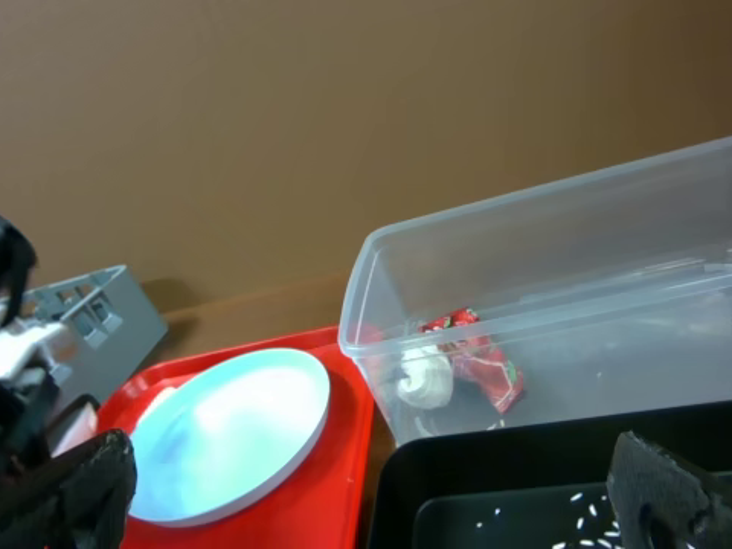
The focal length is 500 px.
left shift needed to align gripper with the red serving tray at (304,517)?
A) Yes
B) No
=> A)
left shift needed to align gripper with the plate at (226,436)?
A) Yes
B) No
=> A)
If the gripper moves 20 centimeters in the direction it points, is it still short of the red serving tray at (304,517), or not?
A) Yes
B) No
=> B)
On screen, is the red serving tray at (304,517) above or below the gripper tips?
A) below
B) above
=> A)
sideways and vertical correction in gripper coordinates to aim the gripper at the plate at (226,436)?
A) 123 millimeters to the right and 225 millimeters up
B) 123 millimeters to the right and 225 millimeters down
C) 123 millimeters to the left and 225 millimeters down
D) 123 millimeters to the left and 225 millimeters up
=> C)
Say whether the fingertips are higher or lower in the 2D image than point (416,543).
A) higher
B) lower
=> A)
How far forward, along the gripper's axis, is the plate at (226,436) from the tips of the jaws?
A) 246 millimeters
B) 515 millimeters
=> A)
